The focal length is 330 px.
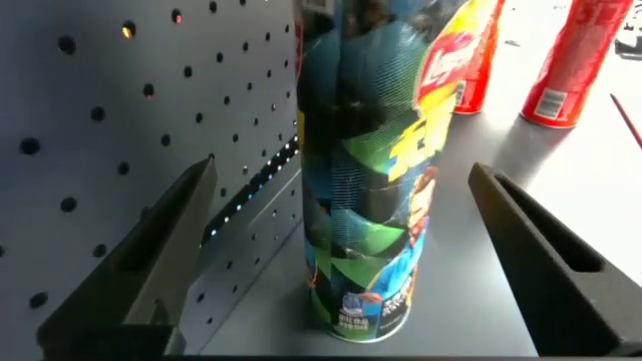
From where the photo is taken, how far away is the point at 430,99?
10.9cm

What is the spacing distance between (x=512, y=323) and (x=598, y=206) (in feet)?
0.53

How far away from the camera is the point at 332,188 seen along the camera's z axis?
0.425ft

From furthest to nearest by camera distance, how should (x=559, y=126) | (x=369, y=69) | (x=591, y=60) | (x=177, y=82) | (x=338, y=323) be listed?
(x=559, y=126)
(x=591, y=60)
(x=338, y=323)
(x=177, y=82)
(x=369, y=69)

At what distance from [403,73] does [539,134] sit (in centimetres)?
37.3

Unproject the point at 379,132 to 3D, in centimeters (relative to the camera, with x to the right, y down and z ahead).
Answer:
(2.1, -1.9, 11.2)

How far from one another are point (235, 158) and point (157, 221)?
101 mm

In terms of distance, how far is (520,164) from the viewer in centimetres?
33.5

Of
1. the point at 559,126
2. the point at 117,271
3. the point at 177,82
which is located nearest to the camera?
the point at 117,271

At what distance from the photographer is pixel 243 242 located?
0.20m

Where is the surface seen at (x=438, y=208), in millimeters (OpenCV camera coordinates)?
(103, 18, 283)

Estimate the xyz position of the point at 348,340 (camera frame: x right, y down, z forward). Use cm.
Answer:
(1.7, 8.6, 18.6)

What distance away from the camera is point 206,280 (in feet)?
0.55

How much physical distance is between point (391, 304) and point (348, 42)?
0.13m

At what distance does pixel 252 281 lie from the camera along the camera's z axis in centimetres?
21.4

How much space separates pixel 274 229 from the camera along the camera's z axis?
0.23 meters

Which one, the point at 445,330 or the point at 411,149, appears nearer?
the point at 411,149

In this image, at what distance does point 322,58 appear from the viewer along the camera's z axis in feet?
0.34

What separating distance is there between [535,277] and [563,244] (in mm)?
12

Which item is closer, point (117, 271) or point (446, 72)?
point (117, 271)

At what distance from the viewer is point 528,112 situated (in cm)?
41.9

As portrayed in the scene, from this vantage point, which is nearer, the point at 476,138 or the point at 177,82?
the point at 177,82

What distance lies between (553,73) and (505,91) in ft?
0.41
